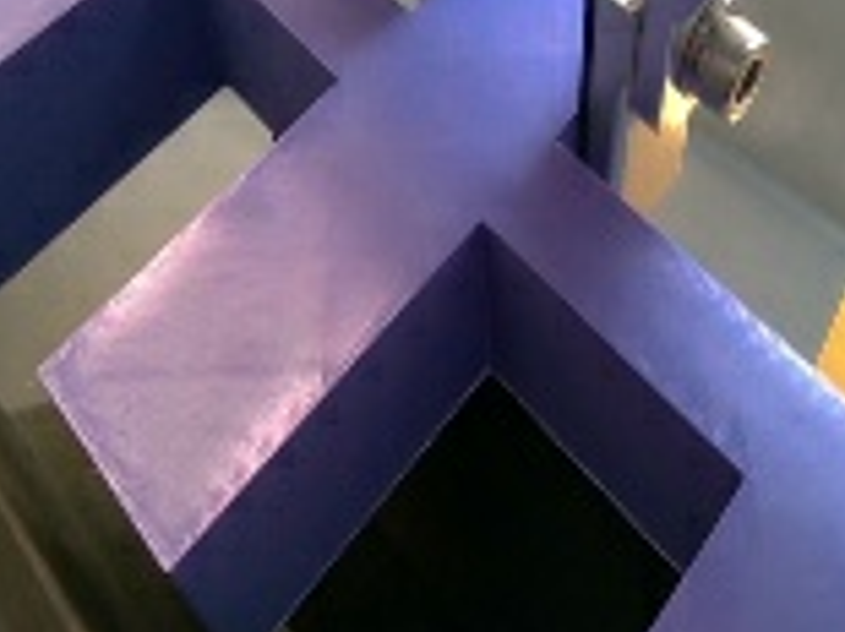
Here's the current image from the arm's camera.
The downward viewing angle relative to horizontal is 26°.
